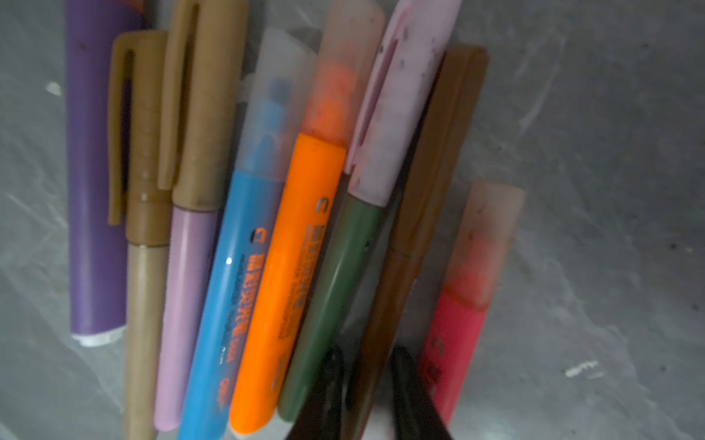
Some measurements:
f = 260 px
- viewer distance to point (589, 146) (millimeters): 78
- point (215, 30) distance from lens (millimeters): 68
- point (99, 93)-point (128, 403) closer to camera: point (99, 93)
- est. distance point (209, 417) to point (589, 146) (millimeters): 146
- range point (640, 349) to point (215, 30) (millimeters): 169
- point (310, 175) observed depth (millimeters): 73
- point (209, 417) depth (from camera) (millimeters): 87
